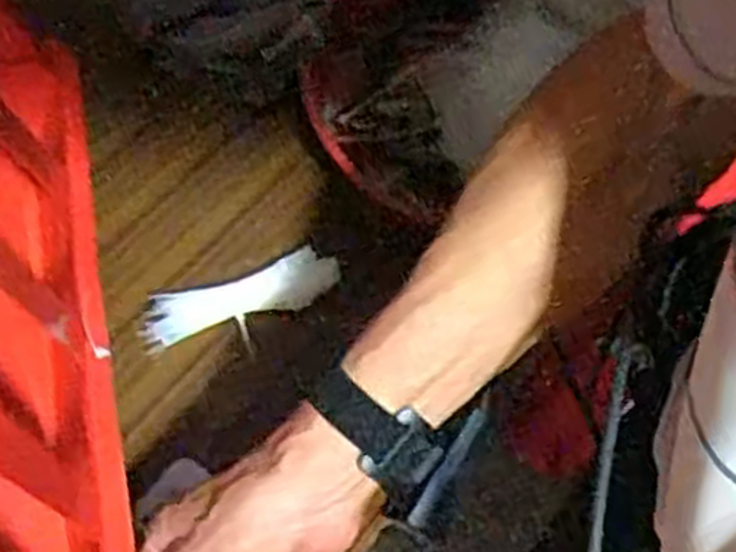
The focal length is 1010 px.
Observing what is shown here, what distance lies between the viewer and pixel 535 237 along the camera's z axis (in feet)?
1.392

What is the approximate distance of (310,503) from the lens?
450 mm

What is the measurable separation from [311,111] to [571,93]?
33.0cm

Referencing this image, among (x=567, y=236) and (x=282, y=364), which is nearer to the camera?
(x=567, y=236)

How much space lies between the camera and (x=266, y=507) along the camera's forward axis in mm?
448

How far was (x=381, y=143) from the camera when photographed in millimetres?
704

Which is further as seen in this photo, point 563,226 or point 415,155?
point 415,155

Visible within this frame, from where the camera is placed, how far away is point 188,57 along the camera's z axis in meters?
0.740

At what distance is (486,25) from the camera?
0.729 meters

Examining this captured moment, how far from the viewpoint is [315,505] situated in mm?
450

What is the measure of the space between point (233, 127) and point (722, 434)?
493 millimetres

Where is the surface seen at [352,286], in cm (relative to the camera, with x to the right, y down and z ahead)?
(-1.1, 0.7, 67.3)

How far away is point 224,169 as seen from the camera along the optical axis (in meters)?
0.722

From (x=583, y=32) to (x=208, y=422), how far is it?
0.369 metres

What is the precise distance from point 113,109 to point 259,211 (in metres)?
0.126

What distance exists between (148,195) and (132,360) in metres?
0.122

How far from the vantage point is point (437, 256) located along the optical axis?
0.440 metres

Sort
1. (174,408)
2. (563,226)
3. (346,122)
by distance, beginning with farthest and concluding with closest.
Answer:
(346,122) → (174,408) → (563,226)

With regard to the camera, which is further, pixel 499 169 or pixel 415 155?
pixel 415 155

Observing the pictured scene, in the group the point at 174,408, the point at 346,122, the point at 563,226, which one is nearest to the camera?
the point at 563,226

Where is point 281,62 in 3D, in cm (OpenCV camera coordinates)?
(-6.4, -15.8, 74.5)

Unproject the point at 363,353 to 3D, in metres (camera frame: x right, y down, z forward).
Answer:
(-0.002, 0.034, 0.444)

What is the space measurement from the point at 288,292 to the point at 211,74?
0.188 metres
